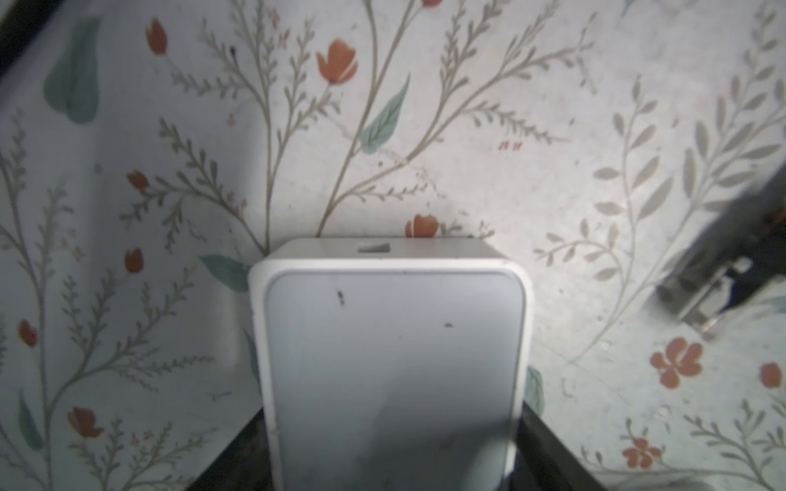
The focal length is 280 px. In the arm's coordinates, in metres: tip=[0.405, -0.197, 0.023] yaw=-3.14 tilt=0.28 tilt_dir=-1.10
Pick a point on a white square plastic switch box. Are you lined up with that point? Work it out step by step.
White square plastic switch box: at (391, 361)
Going straight down, the gripper lands at: (390, 405)
Error right in the picture: about 0.003 m
Error up in the picture: about 0.028 m
Picture right, in the arm's axes = (cos(yaw), sin(yaw)) = (cos(-3.14), sin(-3.14)) = (-1.000, -0.002)
Picture up, in the arm's axes = (-sin(yaw), cos(yaw)) = (0.002, -1.000)
Move = error right * picture right + error up * picture up = 0.003 * (-1.000, -0.002) + 0.028 * (0.002, -1.000) = (-0.003, -0.028) m
New position = tip + move = (0.405, -0.197) + (-0.003, -0.028) = (0.402, -0.225) m
Length of the move = sqrt((-0.003)^2 + (-0.028)^2) = 0.028 m
Lined up (within 0.02 m)? 0.028 >= 0.02, so no
